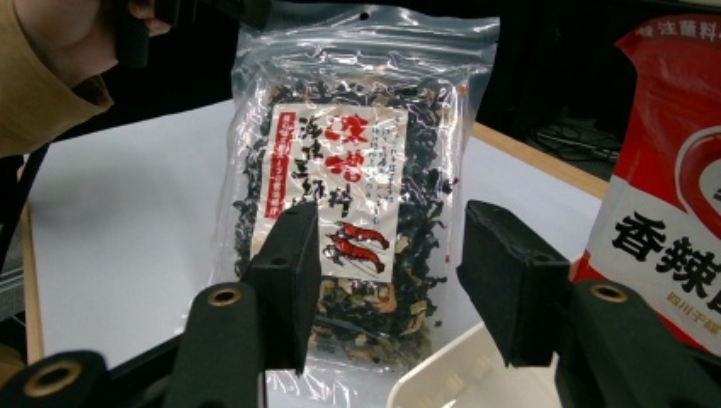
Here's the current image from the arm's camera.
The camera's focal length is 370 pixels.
(1) Depth estimate for the spot at pixel (369, 203), please. (in centimetres)
Solution: about 24.2 cm
(2) depth check: the spot at pixel (483, 249) vs the spot at pixel (458, 311), which is farther
Solution: the spot at pixel (458, 311)
(3) How far away from the viewer does the spot at pixel (123, 150) sit (centimetres)?
Solution: about 48.6 cm
(4) Tell me which of the spot at pixel (473, 254) and the spot at pixel (534, 113) sits nearer to the lens.
Solution: the spot at pixel (473, 254)
(5) depth from camera for the spot at pixel (488, 130)
(in centimetres)
Solution: about 57.2 cm
(6) Estimate, in the real 3D scene, the distance from the spot at pixel (369, 203) to the spot at pixel (534, 113). (in centimetres)
Solution: about 180.8 cm
